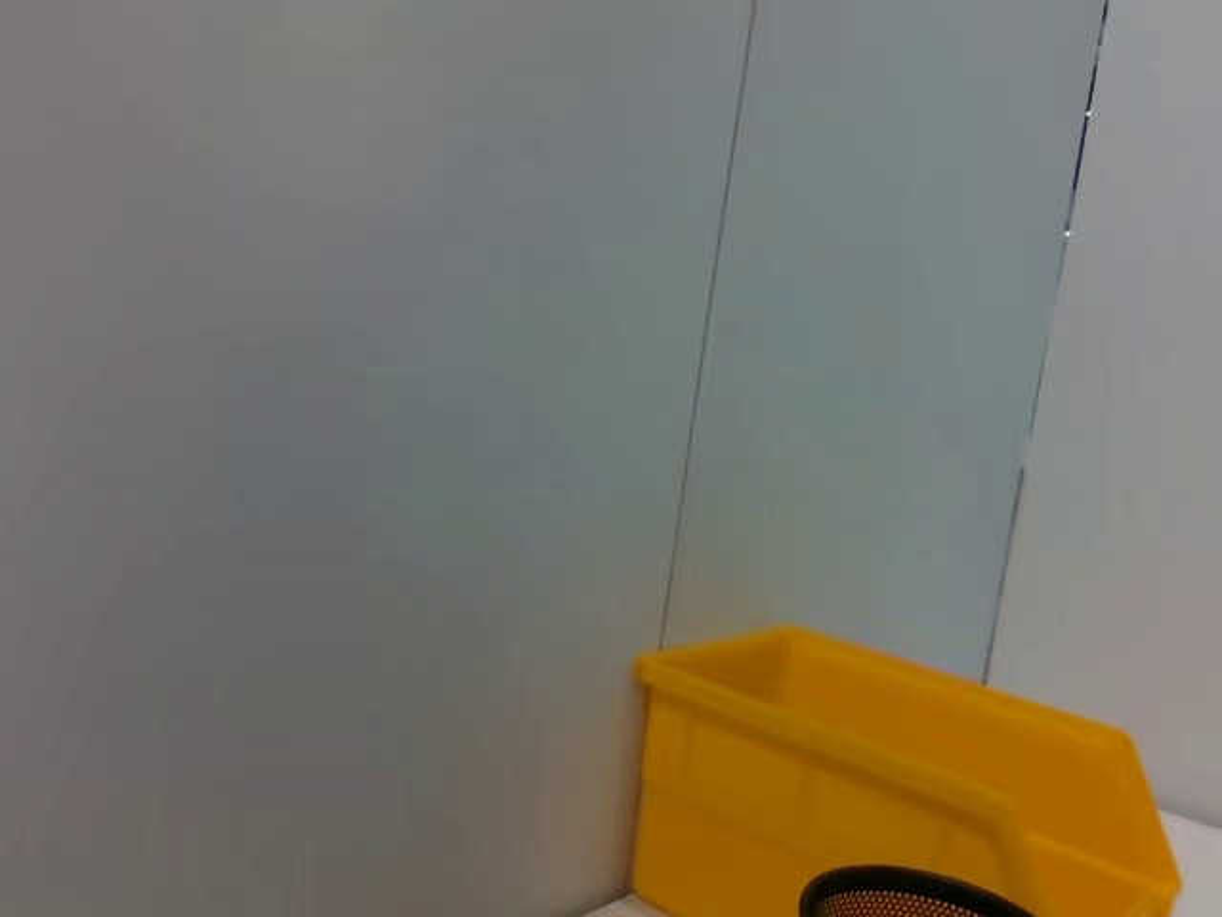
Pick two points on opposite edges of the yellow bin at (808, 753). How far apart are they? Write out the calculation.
Actual size ≈ 22.4 cm
Edges: (644, 772), (1140, 772)
Size in the image = 1140 − 644 = 496 px
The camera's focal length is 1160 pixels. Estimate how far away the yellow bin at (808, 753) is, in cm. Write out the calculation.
Distance from the camera = focal length × actual size / size in the image = 1160 × 22.4 / 496 = 52.4 cm
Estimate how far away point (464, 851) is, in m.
0.482
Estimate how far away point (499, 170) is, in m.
0.431
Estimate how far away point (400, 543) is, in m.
0.426
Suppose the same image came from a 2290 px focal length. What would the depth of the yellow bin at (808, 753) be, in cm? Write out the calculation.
Distance from the camera = focal length × actual size / size in the image = 2290 × 22.4 / 496 = 103.4 cm
